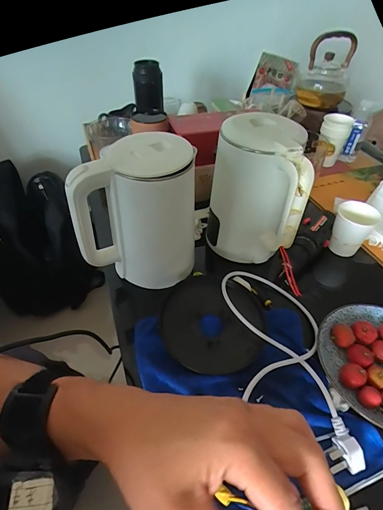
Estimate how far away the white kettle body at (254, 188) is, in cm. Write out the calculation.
Endpoints: (271, 113), (252, 264)
Physical span ≈ 26.4 cm
Apparent span = √((271 − 252)² + (264 − 113)²) = 152 px
Focal length ≈ 300 px
Depth = focal length × physical span ÷ apparent span = 300 × 26.4 ÷ 152 = 52.1 cm
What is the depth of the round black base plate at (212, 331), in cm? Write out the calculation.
Endpoints: (159, 325), (265, 325)
Physical span ≈ 16.1 cm
Apparent span = 265 − 159 = 106 px
Depth = focal length × physical span ÷ apparent span = 300 × 16.1 ÷ 106 = 45.6 cm
